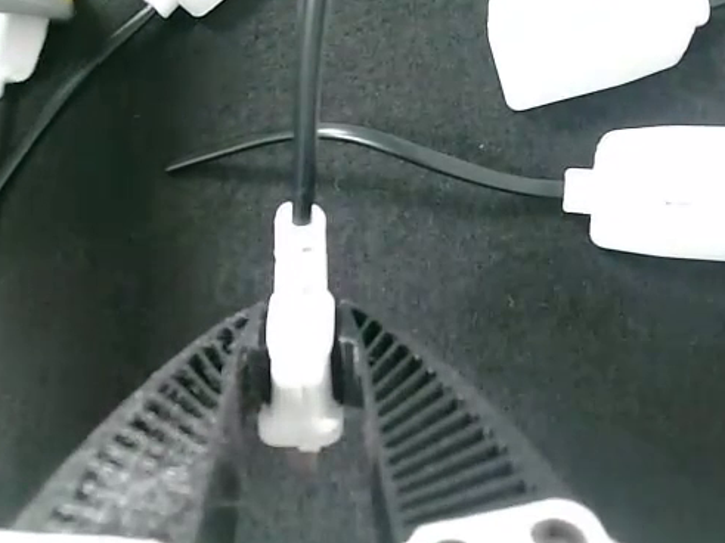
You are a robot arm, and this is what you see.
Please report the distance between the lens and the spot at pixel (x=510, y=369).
0.175 m
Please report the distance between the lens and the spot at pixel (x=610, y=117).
0.184 m
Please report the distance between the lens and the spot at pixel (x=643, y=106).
0.183 m
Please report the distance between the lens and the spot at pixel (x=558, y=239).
0.180 m
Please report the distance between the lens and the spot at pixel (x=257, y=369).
0.117 m
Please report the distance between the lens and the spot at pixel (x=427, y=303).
0.184 m
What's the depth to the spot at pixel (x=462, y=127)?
0.193 m
